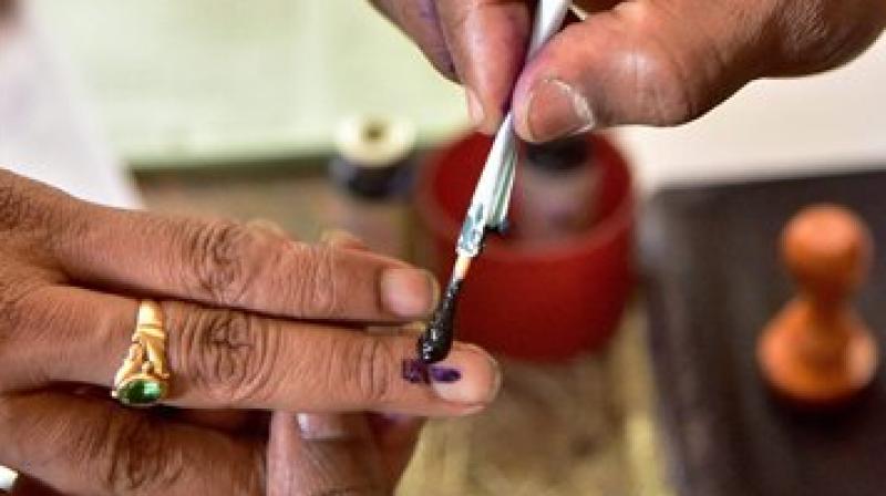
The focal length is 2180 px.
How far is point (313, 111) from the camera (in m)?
0.677
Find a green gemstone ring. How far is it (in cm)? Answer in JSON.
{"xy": [144, 361], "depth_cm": 42.2}
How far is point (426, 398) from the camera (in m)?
0.433
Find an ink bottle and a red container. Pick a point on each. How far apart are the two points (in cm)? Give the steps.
Ink bottle: pixel (373, 182), depth ≈ 62.0 cm
Red container: pixel (529, 276), depth ≈ 59.0 cm
Offset across the image ≈ 5.1 cm
Depth offset = 62.0 - 59.0 = 3.0 cm
Straight-line distance = sqrt(offset across the image^2 + depth offset^2) = sqrt(5.1^2 + 3.0^2) = 5.9 cm
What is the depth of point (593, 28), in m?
0.398
